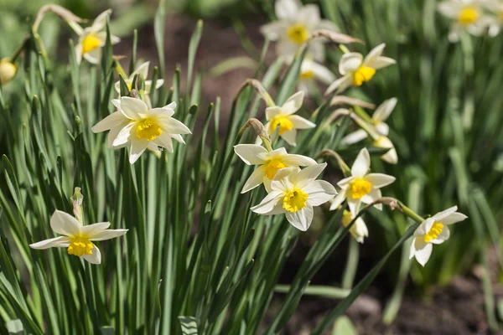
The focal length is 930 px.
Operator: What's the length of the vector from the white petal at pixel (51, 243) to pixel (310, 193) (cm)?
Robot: around 20 cm
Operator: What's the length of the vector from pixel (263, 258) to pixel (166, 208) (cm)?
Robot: around 10 cm
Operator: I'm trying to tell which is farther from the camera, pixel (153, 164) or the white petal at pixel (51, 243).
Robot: pixel (153, 164)
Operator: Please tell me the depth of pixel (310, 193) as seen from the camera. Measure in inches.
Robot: around 28 in
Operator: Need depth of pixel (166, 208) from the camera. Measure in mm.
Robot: around 806 mm
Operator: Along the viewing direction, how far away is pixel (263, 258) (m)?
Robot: around 0.83 m
